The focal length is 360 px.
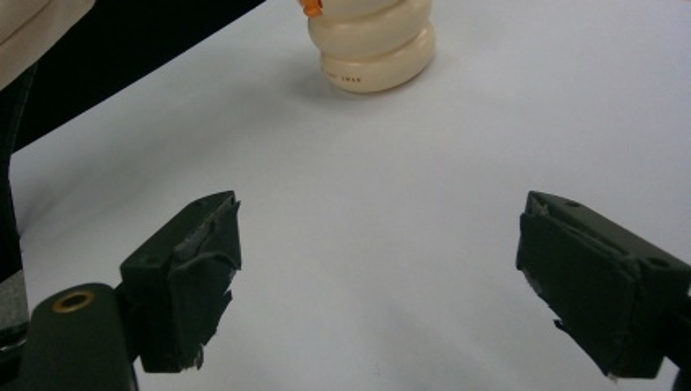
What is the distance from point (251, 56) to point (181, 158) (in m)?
0.165

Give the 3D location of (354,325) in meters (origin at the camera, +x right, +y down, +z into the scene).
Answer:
(0.005, 0.066, 0.180)

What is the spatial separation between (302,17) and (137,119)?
0.231 meters

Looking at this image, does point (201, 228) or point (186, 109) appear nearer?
point (201, 228)

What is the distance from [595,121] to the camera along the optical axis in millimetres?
220

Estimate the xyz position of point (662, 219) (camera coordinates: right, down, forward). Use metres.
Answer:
(0.154, 0.012, 0.170)

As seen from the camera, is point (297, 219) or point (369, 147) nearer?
point (297, 219)

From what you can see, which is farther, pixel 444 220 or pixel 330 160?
pixel 330 160

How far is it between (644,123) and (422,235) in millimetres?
149

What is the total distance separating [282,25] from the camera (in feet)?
1.461

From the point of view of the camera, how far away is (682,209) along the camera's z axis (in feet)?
0.560

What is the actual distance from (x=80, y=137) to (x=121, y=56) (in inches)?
9.33

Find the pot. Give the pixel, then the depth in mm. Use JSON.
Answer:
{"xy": [375, 43], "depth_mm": 263}

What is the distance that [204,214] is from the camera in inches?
3.41

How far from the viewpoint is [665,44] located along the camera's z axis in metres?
0.246

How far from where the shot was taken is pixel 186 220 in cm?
8.4

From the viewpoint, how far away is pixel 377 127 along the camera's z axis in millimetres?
274

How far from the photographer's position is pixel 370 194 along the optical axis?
0.232 m
